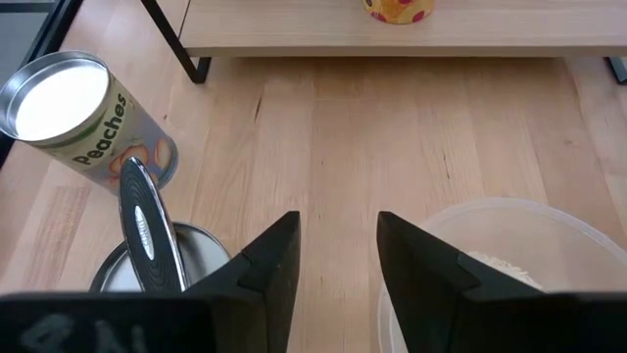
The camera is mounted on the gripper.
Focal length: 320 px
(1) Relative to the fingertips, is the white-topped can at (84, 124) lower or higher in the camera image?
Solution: higher
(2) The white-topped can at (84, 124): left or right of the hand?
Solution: left
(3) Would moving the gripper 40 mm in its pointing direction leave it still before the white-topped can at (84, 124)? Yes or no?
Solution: yes
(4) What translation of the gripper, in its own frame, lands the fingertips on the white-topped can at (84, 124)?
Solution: left 146 mm; up 20 mm; forward 86 mm
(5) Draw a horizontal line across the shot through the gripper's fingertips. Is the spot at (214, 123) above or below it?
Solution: above
